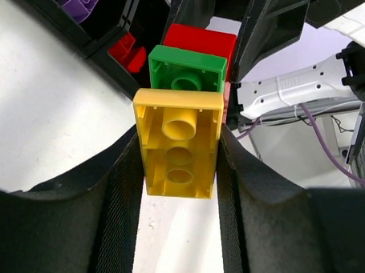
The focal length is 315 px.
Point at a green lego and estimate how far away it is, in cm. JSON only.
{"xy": [188, 70], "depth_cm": 13.0}
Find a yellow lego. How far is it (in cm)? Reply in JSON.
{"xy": [178, 152], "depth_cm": 12.2}
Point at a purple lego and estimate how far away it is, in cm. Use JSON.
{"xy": [80, 0], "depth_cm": 41.5}
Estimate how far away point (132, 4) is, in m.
0.45
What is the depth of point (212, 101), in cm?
10.8
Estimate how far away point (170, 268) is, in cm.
54.8
